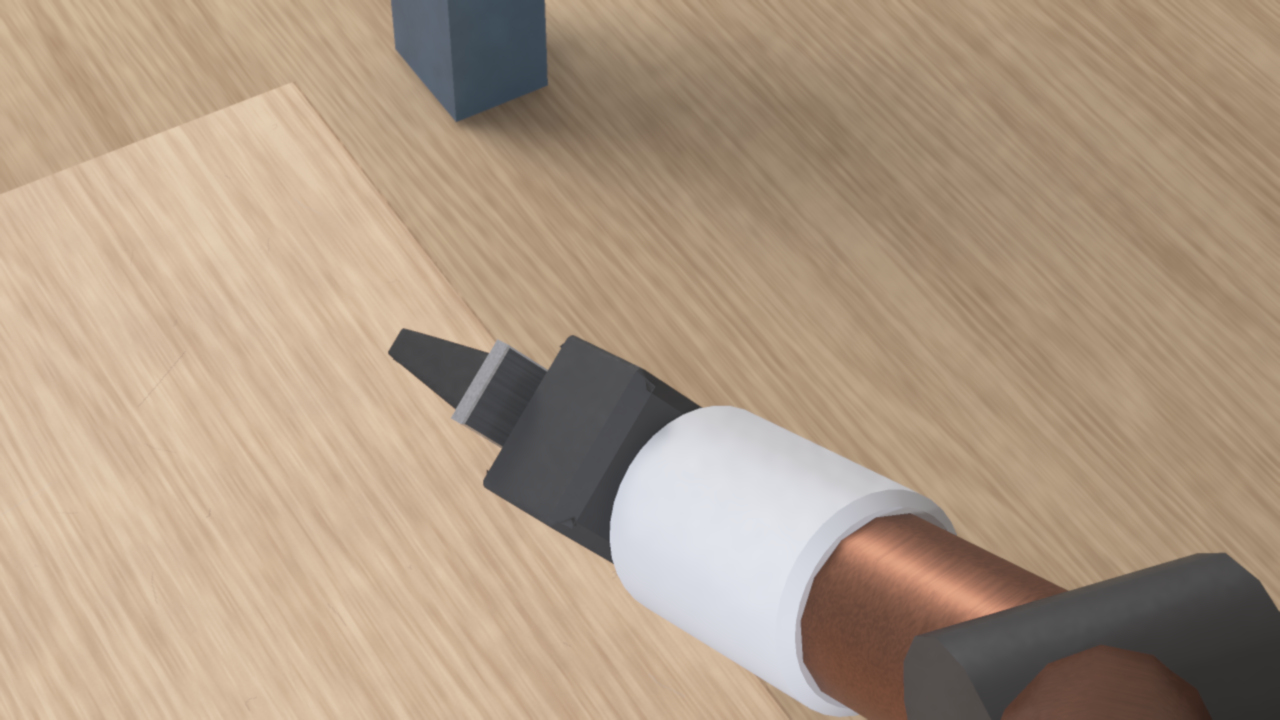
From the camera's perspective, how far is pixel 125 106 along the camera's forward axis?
220.9 cm

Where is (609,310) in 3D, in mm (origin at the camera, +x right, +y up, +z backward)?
(-25, 41, -2043)

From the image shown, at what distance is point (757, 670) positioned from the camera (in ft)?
1.801

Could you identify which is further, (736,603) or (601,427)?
(601,427)

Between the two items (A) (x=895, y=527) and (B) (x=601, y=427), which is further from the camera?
(B) (x=601, y=427)

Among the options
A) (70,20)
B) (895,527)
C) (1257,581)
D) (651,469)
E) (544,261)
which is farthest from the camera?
(70,20)

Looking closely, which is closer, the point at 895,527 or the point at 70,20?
the point at 895,527

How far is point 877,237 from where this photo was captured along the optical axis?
2.101 m

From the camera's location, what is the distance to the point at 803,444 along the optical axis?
1.858 ft

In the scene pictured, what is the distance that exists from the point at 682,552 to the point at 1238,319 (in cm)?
155.8

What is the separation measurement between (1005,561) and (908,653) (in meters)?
0.034

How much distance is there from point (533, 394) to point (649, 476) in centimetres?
4.9

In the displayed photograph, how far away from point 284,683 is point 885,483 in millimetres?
384

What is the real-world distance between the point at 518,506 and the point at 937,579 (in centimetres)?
12.1

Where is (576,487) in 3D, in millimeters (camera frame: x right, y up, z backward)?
(-15, -30, -580)

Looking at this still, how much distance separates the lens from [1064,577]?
1860 millimetres

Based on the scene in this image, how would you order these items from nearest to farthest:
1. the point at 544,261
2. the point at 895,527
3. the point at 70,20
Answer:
the point at 895,527, the point at 544,261, the point at 70,20

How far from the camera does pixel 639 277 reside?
206.9 cm

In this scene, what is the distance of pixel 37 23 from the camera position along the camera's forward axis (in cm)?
228.5

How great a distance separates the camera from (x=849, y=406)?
6.476 feet

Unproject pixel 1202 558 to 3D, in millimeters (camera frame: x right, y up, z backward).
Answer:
(111, -39, -491)

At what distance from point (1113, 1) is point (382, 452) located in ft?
4.959

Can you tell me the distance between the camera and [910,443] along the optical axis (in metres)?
1.948
